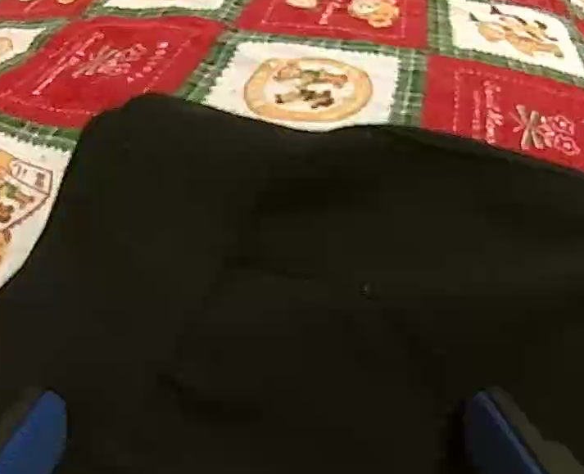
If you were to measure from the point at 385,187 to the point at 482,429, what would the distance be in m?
0.069

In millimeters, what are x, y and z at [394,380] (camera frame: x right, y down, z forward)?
(23, 32, 107)

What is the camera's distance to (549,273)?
0.396ft

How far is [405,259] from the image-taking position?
125mm

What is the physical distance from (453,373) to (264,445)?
0.045 meters

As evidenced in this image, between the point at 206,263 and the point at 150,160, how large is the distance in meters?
0.034

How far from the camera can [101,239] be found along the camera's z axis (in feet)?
0.414

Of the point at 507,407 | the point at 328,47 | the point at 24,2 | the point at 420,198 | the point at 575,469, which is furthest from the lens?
the point at 24,2

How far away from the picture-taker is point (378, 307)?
11.7cm

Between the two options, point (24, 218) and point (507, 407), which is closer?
point (507, 407)

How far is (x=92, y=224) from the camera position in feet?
0.421

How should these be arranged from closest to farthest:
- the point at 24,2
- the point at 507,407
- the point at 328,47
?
the point at 507,407 → the point at 328,47 → the point at 24,2

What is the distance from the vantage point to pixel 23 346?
10.8 centimetres

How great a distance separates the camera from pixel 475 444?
0.094 metres

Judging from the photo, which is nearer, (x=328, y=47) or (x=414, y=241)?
(x=414, y=241)

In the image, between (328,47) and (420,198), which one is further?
(328,47)

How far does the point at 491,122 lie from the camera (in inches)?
7.03

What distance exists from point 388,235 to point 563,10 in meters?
0.249

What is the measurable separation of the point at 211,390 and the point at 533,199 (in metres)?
0.102

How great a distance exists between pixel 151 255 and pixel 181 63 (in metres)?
0.114

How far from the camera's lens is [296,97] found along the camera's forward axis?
189mm

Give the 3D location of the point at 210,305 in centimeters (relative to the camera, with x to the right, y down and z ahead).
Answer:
(-2.0, 1.7, 11.8)

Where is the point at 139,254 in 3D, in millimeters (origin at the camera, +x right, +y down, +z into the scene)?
(-39, 4, 124)
